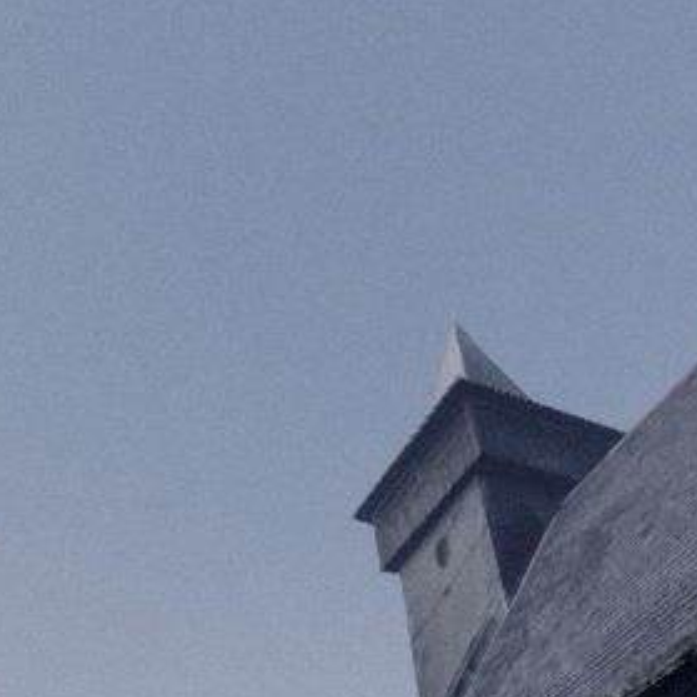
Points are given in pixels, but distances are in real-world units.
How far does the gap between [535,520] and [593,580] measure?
5.02 metres

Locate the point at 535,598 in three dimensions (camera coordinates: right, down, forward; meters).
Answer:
(2.70, 3.64, 10.86)

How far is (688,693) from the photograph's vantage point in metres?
5.49

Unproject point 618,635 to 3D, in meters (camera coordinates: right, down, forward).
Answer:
(2.53, 2.72, 6.91)

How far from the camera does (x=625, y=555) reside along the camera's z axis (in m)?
8.43

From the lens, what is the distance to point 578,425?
1579 centimetres

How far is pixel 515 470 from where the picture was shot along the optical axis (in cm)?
1423

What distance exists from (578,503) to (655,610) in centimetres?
643

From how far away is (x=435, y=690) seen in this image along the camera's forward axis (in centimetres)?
1320

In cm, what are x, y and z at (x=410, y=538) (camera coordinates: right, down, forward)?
(125, 379, 1530)

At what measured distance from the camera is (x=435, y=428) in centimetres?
1551

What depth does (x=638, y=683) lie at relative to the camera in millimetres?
5276

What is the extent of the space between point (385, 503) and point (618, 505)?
708cm

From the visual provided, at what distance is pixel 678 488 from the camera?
27.7 ft

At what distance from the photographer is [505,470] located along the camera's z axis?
46.6ft
